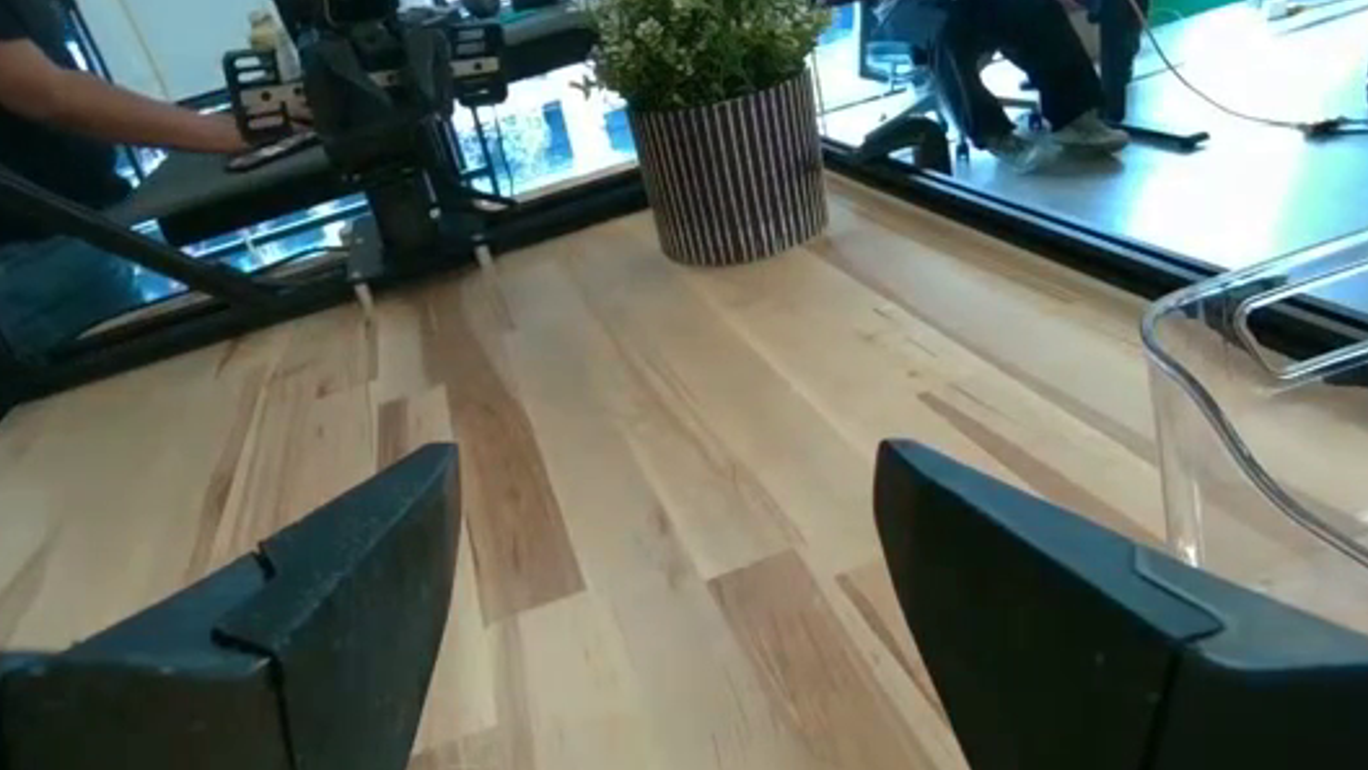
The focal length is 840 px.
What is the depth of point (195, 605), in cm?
6.4
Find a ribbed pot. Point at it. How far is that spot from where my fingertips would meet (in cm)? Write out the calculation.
Where the fingertips would meet: pixel (680, 476), depth ≈ 10.9 cm
Ribbed pot: pixel (729, 151), depth ≈ 56.2 cm
Ahead = object depth - fingertip depth = 56.2 - 10.9 = 45.3 cm
Right of the fingertips ≈ 7.7 cm
Down from the fingertips ≈ -13.9 cm
Total distance = √(ahead² + right² + down²) = √(45.3² + 7.7² + (-13.9)²) = 48.0 cm
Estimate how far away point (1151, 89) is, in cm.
302.4
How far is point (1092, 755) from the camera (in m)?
0.067
